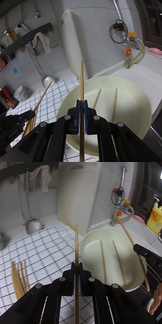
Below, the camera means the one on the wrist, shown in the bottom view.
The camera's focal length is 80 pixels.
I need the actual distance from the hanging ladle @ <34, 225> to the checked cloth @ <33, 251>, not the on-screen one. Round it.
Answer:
Approx. 15 cm
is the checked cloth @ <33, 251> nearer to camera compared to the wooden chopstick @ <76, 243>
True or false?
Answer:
False
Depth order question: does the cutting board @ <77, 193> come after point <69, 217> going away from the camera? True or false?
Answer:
False
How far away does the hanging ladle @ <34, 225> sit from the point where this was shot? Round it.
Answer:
Approx. 34 cm
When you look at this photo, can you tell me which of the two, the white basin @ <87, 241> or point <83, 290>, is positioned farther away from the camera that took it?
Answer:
The white basin @ <87, 241>
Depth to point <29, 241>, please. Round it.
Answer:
Approx. 32 cm
